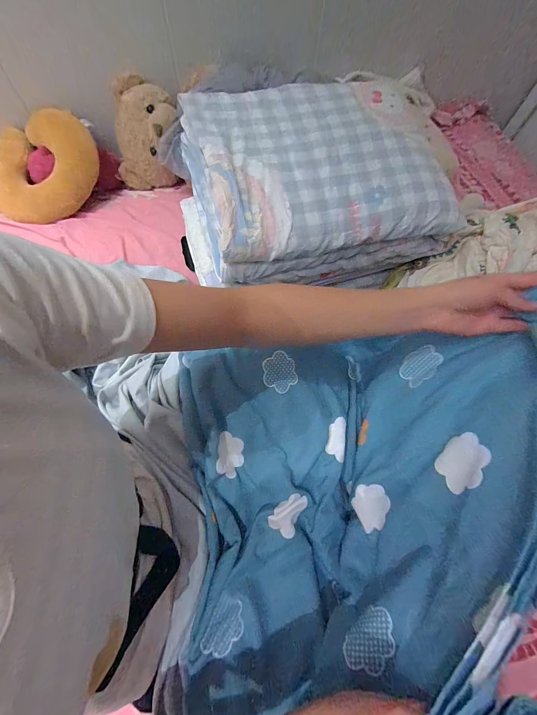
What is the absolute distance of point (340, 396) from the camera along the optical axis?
1.616 ft

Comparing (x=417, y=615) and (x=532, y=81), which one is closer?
(x=417, y=615)

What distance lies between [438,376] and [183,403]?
37.0 centimetres

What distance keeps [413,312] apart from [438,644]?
0.34 m

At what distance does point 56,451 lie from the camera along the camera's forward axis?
0.19 m

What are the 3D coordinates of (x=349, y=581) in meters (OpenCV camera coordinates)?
(0.110, 0.304, 0.378)

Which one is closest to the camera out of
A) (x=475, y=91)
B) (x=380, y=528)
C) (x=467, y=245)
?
(x=380, y=528)

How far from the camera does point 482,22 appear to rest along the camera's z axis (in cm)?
90.3

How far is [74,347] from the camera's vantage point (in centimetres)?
19.7

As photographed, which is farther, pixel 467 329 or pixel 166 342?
pixel 467 329

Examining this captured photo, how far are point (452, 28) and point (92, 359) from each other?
1.44 m

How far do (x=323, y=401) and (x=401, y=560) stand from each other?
0.23 m

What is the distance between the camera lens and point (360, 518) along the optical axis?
415 mm

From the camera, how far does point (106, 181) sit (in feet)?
2.83

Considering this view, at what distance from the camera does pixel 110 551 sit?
0.24 m

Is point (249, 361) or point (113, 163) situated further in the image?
point (113, 163)

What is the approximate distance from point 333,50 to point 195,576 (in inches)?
50.98

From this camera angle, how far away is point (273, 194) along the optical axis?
434 mm

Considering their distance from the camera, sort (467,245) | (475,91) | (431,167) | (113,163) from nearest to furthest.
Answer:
(431,167), (467,245), (113,163), (475,91)

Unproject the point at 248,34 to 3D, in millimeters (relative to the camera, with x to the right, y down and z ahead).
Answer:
(-47, -760, 656)

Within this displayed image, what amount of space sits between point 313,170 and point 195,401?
42.1 centimetres

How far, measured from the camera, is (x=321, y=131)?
48.5 centimetres

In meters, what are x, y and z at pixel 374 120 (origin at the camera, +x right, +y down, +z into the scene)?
(0.192, -0.431, 0.507)
